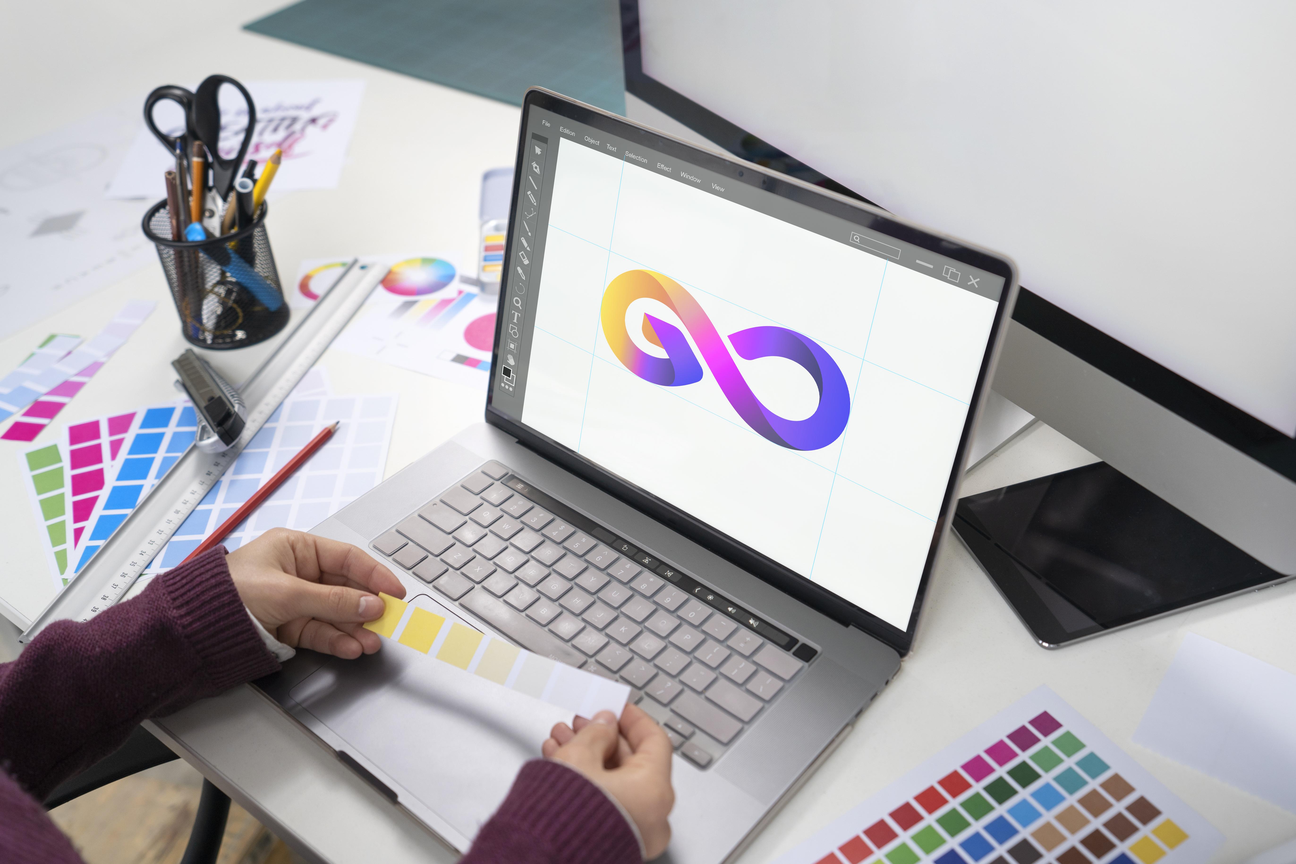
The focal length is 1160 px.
Need the farther of the paper with pie chart located at [414, 315] and the laptop keyboard located at [600, 605] from the camera. Tell me briefly.
The more distant is the paper with pie chart.
